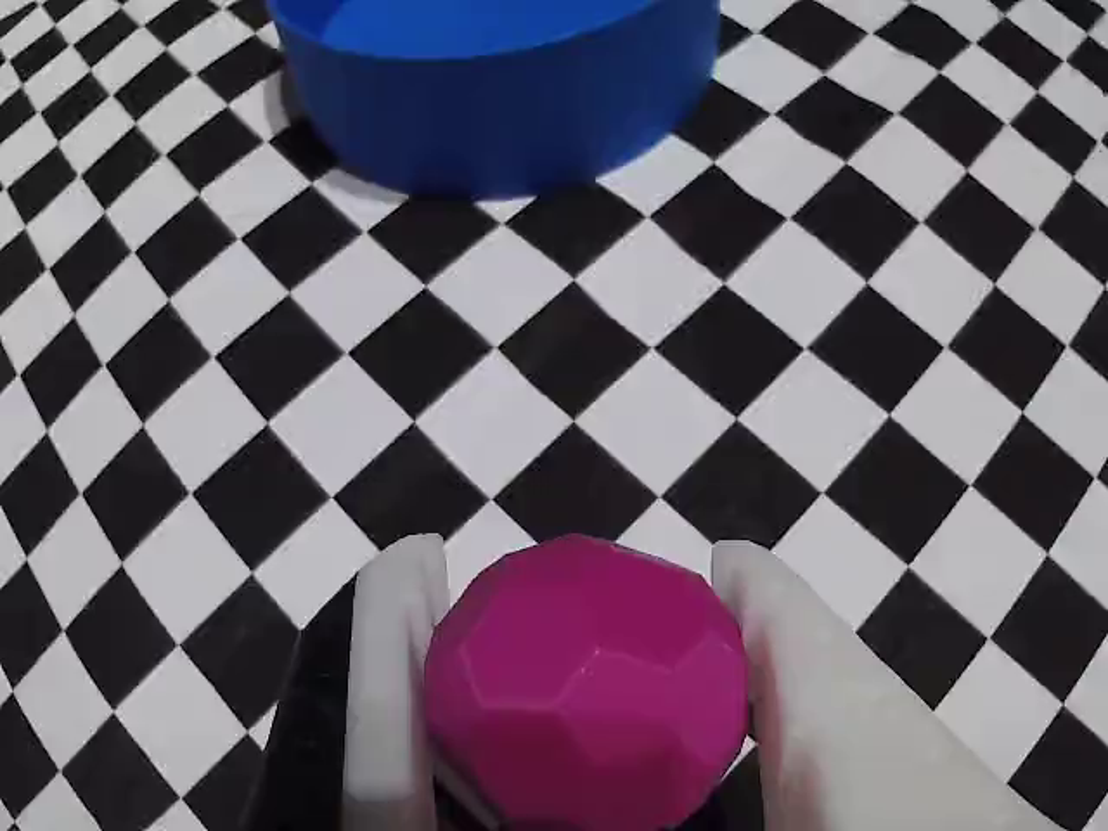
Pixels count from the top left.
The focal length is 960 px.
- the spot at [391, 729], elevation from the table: 6.6 centimeters
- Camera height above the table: 15.2 centimeters
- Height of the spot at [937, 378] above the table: 0.0 centimeters
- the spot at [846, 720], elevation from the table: 7.1 centimeters
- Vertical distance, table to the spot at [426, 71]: 3.9 centimeters
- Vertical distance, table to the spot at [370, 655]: 6.0 centimeters
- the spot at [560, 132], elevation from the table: 1.8 centimeters
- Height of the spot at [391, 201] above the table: 0.0 centimeters
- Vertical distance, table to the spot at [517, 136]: 1.9 centimeters
